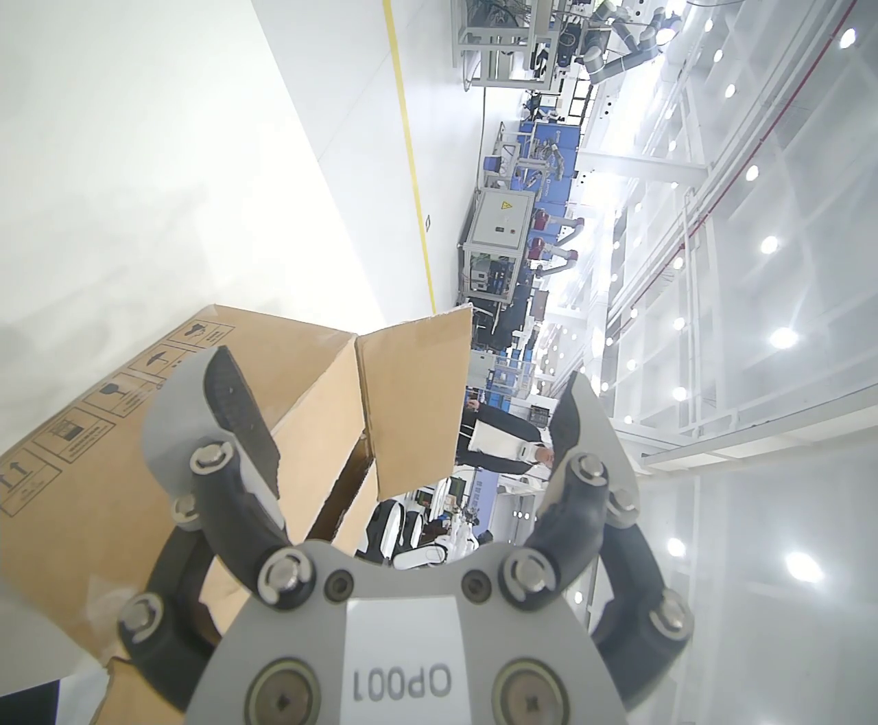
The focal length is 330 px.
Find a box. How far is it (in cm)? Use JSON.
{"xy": [101, 491], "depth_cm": 16.5}
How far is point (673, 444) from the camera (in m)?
5.58
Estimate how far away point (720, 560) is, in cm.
426.4
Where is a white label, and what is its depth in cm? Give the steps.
Location: (403, 648)
Edge pixels: (344, 660), (465, 660)
Span in the image = 465 - 344 = 121 px
Actual span ≈ 2.0 cm
Distance from the camera = focal length × actual span / span in the image = 330 × 2.0 / 121 = 5.5 cm
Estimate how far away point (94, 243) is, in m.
0.21
